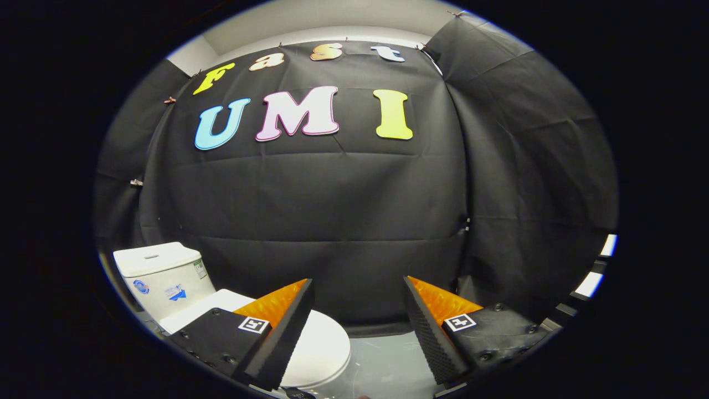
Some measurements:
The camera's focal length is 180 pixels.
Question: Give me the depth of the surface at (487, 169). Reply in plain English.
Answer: Around 617 mm.

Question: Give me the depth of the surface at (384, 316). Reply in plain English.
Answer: Around 698 mm.

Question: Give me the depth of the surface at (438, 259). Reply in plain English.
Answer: Around 738 mm.

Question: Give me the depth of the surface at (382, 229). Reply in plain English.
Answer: Around 697 mm.

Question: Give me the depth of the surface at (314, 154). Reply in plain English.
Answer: Around 678 mm.

